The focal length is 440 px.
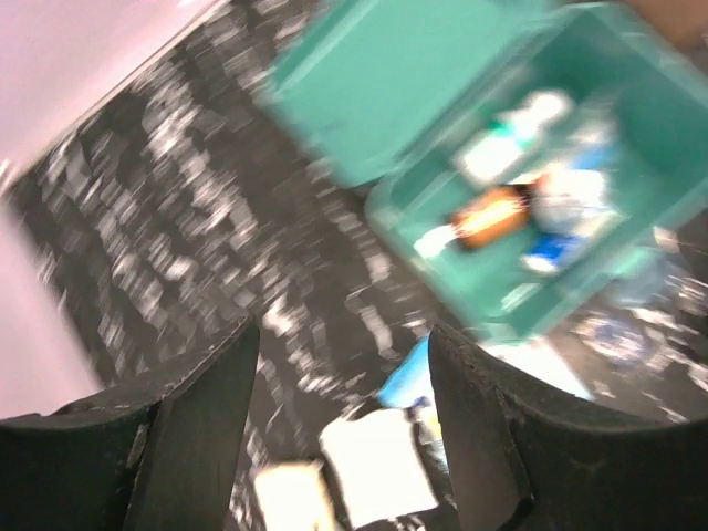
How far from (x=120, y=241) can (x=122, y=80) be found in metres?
0.200

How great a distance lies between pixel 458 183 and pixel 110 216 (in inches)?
16.59

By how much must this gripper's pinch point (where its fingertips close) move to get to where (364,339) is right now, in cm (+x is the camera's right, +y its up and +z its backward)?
(2.1, -5.6, -31.3)

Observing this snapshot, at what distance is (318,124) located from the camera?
0.384 metres

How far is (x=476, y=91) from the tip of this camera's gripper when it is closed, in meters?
0.247

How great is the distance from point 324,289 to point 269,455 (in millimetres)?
200

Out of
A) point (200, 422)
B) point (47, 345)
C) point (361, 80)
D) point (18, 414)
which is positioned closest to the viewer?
point (200, 422)

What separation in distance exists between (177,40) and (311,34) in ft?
0.719

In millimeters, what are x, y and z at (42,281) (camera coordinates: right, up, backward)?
(-398, -17, -563)

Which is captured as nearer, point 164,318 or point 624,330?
point 624,330

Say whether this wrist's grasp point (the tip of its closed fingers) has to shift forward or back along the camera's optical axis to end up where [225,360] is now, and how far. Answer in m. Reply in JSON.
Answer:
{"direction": "back", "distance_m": 0.039}

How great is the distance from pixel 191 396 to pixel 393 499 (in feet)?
1.400

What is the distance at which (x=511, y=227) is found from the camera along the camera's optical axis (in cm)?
38.9

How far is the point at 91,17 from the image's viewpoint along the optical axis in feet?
1.510

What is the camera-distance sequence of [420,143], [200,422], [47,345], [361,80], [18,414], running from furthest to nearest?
[47,345] → [18,414] → [361,80] → [420,143] → [200,422]

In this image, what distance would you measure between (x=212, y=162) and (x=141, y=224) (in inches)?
4.76

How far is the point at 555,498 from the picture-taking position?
61 mm

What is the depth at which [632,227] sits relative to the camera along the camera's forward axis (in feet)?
1.112

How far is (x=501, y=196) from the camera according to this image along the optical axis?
15.14 inches

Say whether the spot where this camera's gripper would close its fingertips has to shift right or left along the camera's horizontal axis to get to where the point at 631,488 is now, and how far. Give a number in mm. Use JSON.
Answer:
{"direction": "right", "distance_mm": 33}

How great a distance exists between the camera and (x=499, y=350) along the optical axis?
42.6 centimetres

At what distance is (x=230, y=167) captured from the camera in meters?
0.499

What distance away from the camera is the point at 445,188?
43.8 cm

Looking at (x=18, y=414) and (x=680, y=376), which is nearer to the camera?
(x=680, y=376)

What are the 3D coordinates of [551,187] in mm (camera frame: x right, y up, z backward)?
(172, 68, -363)

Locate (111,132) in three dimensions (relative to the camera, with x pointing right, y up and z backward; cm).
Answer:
(-29.4, 17.1, -53.8)

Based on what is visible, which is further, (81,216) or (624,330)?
(81,216)
